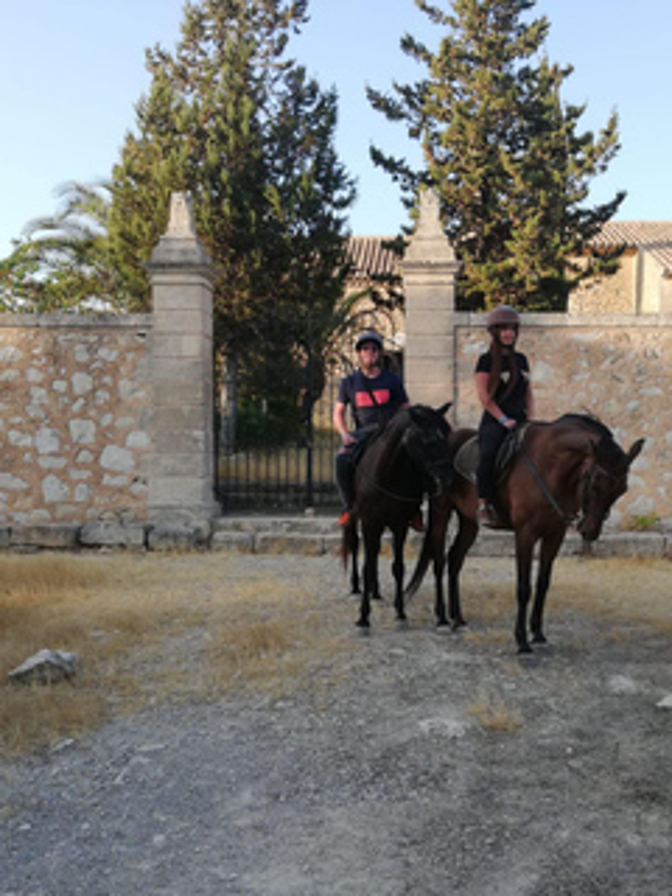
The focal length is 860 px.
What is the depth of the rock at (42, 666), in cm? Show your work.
Edge pixels: (8, 672), (77, 671)
Actual size ≈ 37.1 cm
Size in the image = sqrt((77 - 8)^2 + (672 - 671)^2) = 69 px
Depth = focal length * actual size / size in the image = 860 * 37.1 / 69 = 462.4 cm
